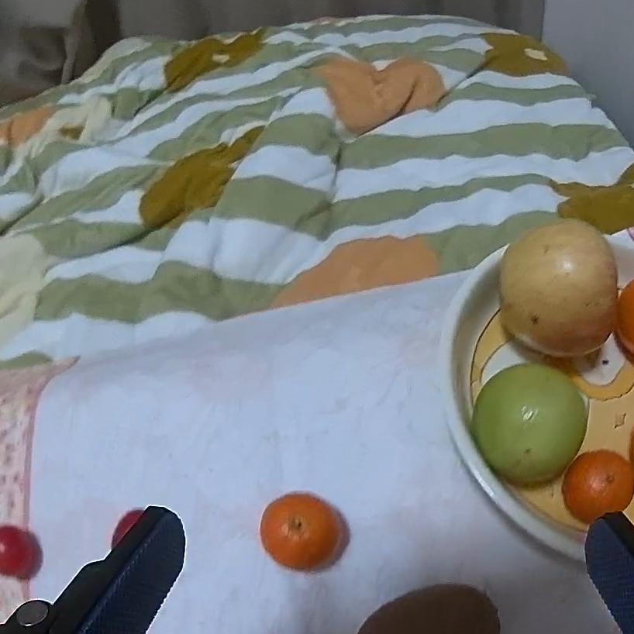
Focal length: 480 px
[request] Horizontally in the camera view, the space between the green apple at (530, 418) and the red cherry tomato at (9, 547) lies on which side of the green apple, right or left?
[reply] left
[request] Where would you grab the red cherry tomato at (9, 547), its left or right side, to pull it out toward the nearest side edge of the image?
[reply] left
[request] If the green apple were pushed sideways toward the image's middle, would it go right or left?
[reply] left
